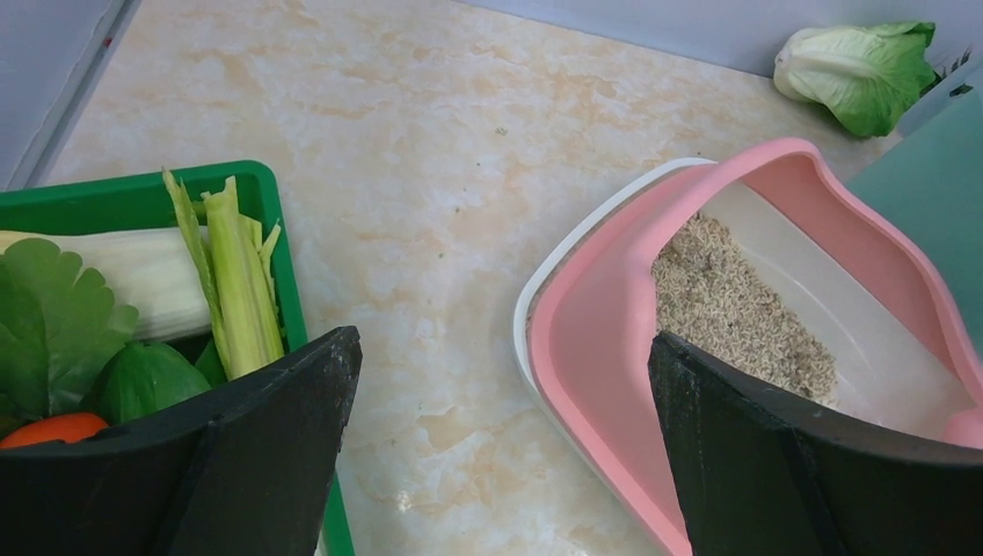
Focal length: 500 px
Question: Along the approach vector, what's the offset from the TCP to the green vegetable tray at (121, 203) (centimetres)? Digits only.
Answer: 17.1

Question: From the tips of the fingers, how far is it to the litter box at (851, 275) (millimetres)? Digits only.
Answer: 391

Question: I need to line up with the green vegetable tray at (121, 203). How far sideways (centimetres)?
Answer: left 25.4

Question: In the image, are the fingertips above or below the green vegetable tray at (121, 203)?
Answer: below

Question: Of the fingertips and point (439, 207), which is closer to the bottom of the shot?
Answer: the fingertips

